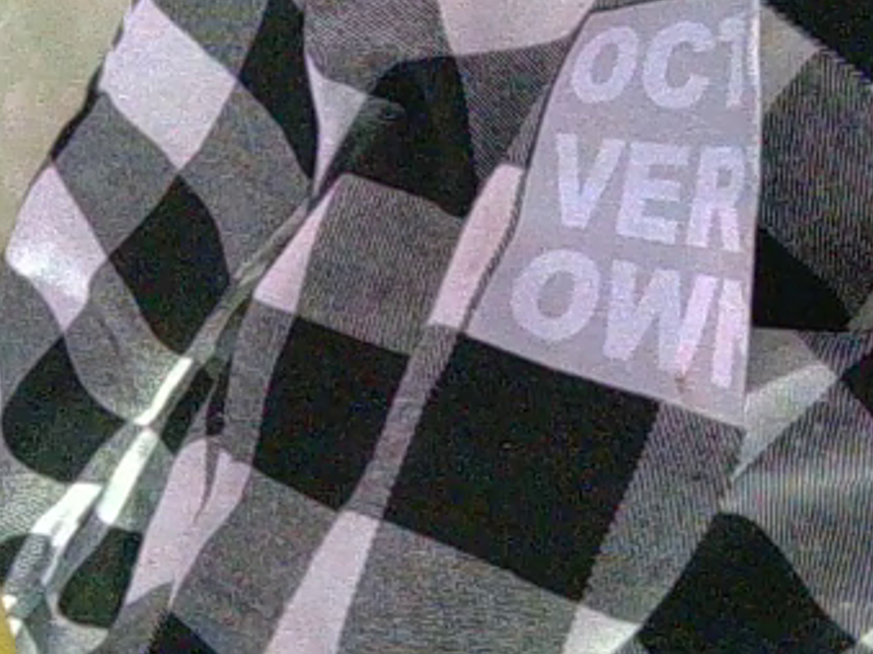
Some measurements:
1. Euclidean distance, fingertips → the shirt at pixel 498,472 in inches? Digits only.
2.8
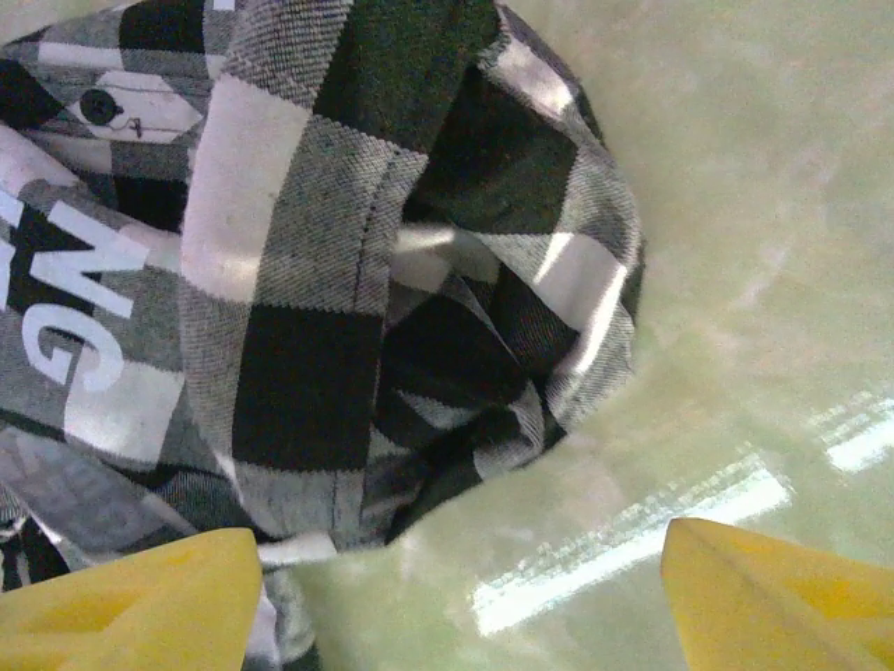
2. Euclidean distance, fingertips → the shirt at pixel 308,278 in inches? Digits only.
2.4
